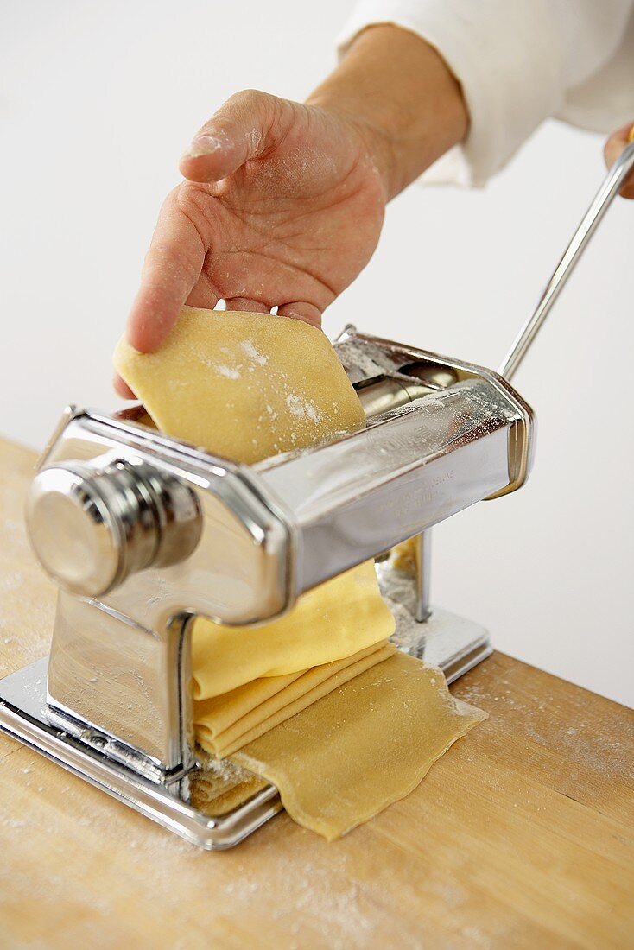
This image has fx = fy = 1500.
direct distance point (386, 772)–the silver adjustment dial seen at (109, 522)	0.131 metres
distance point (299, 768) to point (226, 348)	0.136 metres
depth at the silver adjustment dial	0.422 metres
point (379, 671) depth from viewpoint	0.529 metres
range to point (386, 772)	0.485 metres
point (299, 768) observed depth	0.479 metres
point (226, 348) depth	0.484 metres
